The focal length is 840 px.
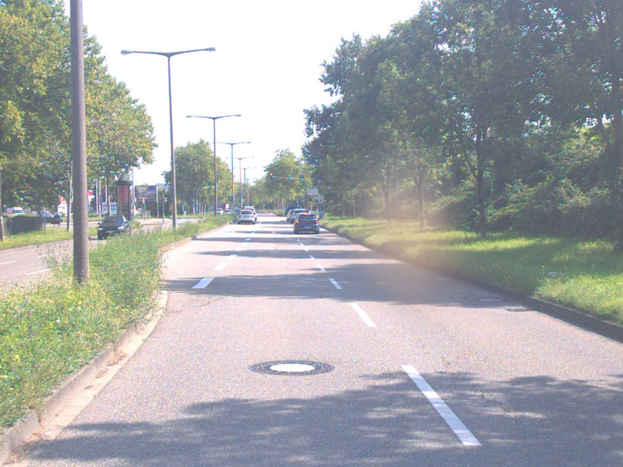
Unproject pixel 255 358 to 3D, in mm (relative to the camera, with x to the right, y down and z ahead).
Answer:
(-593, 1252, 8870)

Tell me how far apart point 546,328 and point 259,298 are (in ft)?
18.0

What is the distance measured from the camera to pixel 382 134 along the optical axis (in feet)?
155

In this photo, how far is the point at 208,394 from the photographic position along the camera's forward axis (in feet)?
23.6

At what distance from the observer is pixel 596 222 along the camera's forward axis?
28.2 m

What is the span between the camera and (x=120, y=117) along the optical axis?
6048 cm

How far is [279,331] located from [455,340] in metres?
2.24

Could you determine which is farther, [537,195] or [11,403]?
[537,195]

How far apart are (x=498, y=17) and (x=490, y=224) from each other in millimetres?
20899

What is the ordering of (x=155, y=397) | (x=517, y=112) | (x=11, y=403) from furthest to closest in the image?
(x=517, y=112) > (x=155, y=397) > (x=11, y=403)

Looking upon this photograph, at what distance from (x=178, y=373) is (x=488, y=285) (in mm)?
10629

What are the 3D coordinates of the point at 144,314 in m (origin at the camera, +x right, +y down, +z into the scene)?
(-2.11, 0.98, 10.66)

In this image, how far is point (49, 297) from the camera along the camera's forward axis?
969 centimetres

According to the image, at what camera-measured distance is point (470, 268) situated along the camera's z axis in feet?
65.4

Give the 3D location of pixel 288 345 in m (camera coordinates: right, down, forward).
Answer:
(-0.27, 1.24, 9.82)

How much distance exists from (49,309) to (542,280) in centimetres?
906

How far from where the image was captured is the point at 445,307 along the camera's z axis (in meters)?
13.9

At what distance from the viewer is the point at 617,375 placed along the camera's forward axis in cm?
806

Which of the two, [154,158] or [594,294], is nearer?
[594,294]

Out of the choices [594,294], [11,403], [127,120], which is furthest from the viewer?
[127,120]

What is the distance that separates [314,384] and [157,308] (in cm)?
619

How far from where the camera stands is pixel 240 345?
9.71 meters
